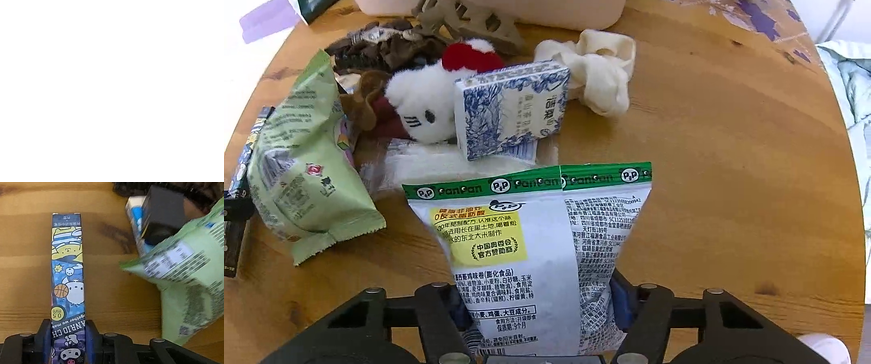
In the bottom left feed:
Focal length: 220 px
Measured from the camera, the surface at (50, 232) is 21.7 cm away.
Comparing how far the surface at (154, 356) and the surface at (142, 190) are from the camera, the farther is the surface at (142, 190).
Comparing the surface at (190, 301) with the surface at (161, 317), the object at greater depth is the surface at (161, 317).
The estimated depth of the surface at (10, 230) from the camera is 20.9 cm.
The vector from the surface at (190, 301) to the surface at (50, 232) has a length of 15.1 cm.
